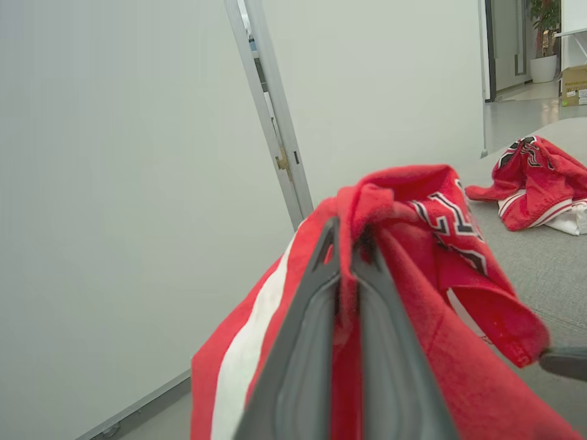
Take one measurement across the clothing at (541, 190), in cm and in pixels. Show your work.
Physical size ≈ 14.6 cm
Edge pixels: (511, 229), (569, 156)
Size in pixels = √((569 − 511)² + (229 − 156)²) = 93 px
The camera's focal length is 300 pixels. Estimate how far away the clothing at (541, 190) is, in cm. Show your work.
Depth = focal length × physical size / size in pixels = 300 × 14.6 / 93 = 47.1 cm
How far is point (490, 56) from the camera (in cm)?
374.4
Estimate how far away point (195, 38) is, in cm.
62.1
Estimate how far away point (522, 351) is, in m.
0.127
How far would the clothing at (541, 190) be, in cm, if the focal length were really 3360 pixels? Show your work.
Depth = focal length × physical size / size in pixels = 3360 × 14.6 / 93 = 527.5 cm
